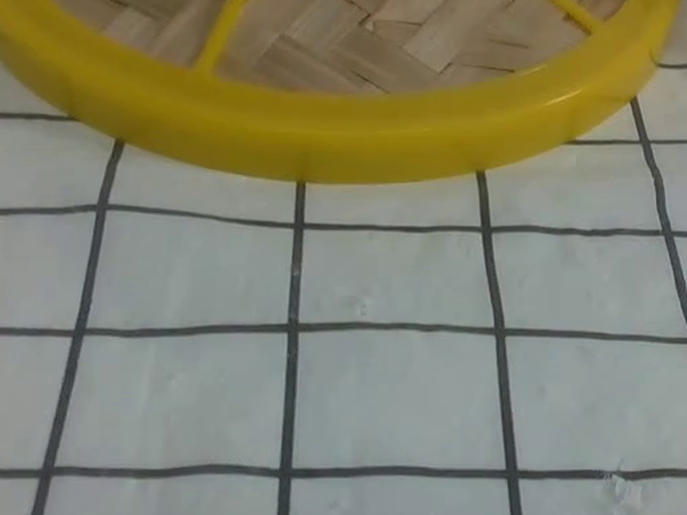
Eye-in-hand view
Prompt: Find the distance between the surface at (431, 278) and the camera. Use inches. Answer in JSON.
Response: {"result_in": 11.6}

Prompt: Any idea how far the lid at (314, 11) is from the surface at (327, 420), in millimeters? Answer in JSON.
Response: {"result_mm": 128}

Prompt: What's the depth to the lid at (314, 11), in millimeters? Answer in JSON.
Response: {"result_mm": 337}

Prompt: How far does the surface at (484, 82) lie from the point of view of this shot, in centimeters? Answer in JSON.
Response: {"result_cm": 33.2}

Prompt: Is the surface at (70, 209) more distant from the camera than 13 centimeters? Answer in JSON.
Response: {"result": true}

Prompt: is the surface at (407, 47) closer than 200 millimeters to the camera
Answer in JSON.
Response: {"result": false}

